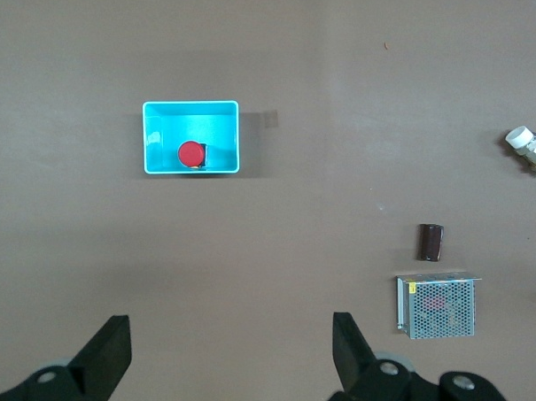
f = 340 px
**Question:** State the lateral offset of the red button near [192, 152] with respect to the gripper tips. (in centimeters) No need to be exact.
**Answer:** left 8 centimeters

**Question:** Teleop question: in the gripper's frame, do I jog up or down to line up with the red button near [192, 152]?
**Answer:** up

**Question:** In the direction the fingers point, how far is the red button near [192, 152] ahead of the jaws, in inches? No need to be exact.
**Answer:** roughly 14 inches

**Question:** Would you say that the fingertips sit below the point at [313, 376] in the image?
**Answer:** no

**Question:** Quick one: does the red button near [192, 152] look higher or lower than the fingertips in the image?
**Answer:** higher

